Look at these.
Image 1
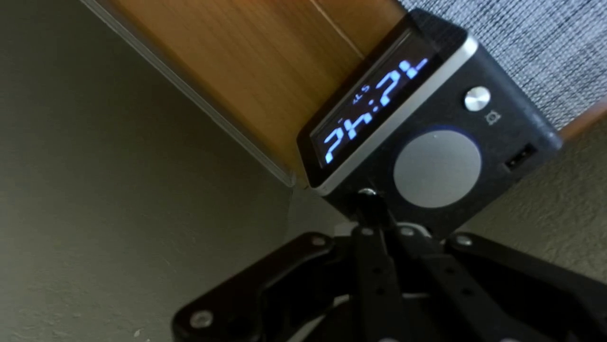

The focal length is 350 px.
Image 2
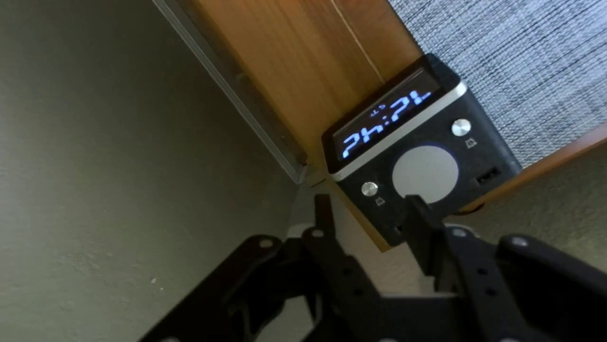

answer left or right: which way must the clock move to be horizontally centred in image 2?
left

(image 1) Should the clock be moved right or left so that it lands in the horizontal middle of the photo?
left

